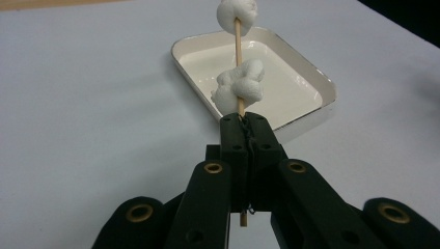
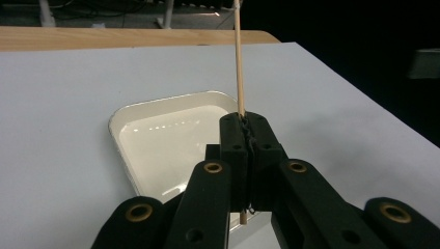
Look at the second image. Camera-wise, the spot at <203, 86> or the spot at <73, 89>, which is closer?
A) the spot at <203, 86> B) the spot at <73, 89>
B) the spot at <73, 89>
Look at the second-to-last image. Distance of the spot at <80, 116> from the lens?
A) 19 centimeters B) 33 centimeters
A) 19 centimeters
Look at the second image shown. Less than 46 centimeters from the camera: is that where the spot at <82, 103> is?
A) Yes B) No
A) Yes
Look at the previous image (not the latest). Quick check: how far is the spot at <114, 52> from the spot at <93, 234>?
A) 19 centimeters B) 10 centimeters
A) 19 centimeters
